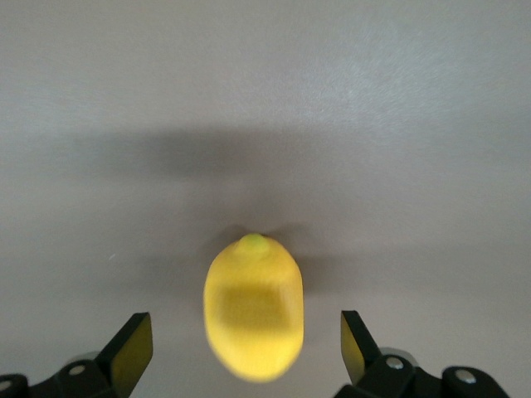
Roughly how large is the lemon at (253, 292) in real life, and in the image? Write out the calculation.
True size ≈ 8.8 cm
Edge pixels: (253, 234), (253, 381)
Size in pixels = 381 − 234 = 147 px
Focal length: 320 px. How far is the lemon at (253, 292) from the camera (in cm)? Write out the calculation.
Distance from the camera = focal length × true size / size in pixels = 320 × 8.8 / 147 = 19.2 cm
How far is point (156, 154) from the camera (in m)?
0.212
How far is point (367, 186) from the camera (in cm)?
20.8
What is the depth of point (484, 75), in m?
0.186
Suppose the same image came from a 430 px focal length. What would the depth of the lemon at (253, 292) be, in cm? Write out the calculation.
Distance from the camera = focal length × true size / size in pixels = 430 × 8.8 / 147 = 25.7 cm
